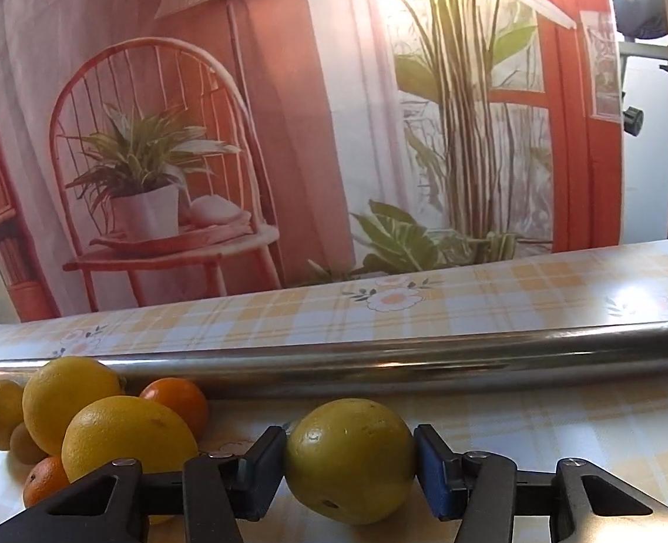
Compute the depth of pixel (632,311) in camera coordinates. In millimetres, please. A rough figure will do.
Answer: 235 mm
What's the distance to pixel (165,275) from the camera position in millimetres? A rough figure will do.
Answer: 724 mm
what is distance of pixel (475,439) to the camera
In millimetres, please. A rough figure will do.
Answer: 172 mm
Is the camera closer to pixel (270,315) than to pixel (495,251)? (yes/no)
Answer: yes
